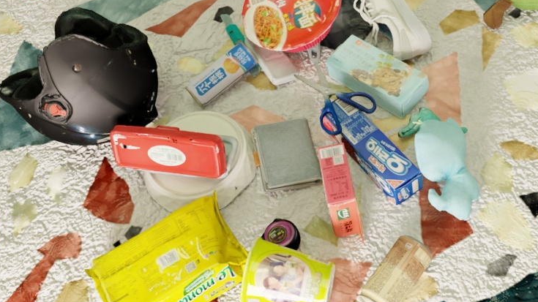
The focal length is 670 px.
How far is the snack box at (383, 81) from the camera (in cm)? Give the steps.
Edges: (333, 51), (420, 100)
Actual size parallel to the image plane ≈ 17.6 cm
Size in the image = √((420 − 333)² + (100 − 51)²) = 100 px
Depth = focal length × actual size / size in the image = 670 × 17.6 / 100 = 117.9 cm
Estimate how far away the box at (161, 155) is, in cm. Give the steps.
Edges: (110, 142), (226, 155)
Actual size parallel to the image plane ≈ 19.6 cm
Size in the image = √((226 − 110)² + (155 − 142)²) = 117 px
Depth = focal length × actual size / size in the image = 670 × 19.6 / 117 = 112.2 cm
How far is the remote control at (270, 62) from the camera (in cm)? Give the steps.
Edges: (246, 38), (278, 86)
Actual size parallel to the image plane ≈ 10.9 cm
Size in the image = √((278 − 246)² + (86 − 38)²) = 58 px
Depth = focal length × actual size / size in the image = 670 × 10.9 / 58 = 125.9 cm
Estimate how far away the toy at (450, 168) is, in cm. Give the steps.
Edges: (435, 119), (462, 220)
Actual size parallel to the image plane ≈ 16.2 cm
Size in the image = √((462 − 435)² + (220 − 119)²) = 105 px
Depth = focal length × actual size / size in the image = 670 × 16.2 / 105 = 103.4 cm
